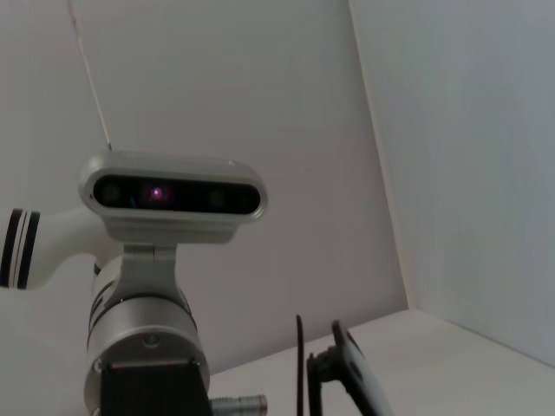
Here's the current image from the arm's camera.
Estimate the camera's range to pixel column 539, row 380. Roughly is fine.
Maybe 52cm.
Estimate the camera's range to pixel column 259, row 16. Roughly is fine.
Maybe 68cm.
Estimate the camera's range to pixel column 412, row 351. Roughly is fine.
Maybe 63cm.
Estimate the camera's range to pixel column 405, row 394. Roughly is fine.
Maybe 54cm.
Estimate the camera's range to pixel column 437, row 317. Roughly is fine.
Maybe 72cm.
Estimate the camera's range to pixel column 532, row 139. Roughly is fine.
Maybe 48cm.
